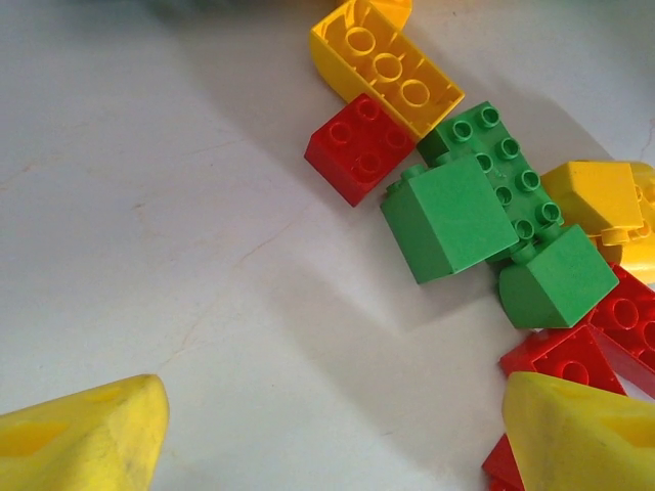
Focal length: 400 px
Q1. If someone accidentally deleted half the image and the flat green studded brick at x=501, y=164 vanished, which half went, right or left?
A1. right

Q2. A tray lid slides in from the camera's right side. Which is hidden first: the red brick at x=358, y=149 or the flat green studded brick at x=501, y=164?
A2. the flat green studded brick

